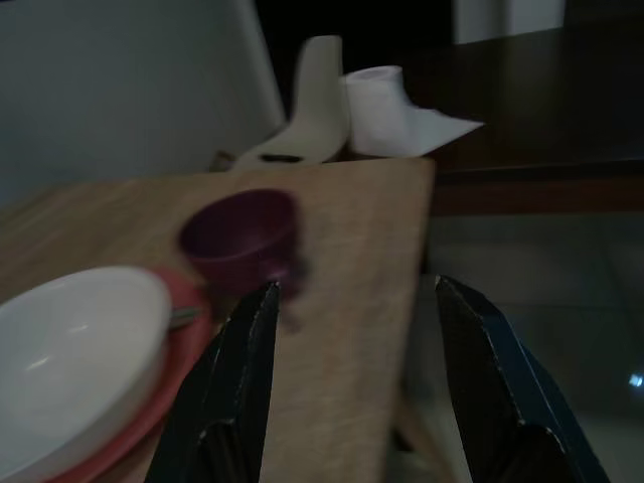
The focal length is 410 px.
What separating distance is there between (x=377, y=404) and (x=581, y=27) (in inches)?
39.69

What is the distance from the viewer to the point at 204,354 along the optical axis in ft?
0.250

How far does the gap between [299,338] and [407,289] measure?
0.083m

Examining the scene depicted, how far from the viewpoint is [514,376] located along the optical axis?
0.223 ft

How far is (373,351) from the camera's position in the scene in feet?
0.840

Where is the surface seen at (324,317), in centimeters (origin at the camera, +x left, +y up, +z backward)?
(0.1, -5.4, -28.8)

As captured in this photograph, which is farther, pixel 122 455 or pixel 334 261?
pixel 334 261

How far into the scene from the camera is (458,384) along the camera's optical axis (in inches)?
3.42

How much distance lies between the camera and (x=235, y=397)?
6.5cm

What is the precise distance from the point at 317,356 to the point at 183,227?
144 mm

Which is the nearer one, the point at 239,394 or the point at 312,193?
the point at 239,394

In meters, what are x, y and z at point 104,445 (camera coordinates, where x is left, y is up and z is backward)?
(0.115, -0.106, -0.211)

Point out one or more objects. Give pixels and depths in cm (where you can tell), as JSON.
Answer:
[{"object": "red plate", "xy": [188, 333], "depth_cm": 27.9}, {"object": "white bowl", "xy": [70, 352]}]

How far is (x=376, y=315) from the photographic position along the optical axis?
280 millimetres

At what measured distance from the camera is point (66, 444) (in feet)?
0.634

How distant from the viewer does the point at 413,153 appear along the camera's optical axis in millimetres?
535

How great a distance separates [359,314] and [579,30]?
936mm

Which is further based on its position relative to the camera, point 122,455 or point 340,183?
point 340,183
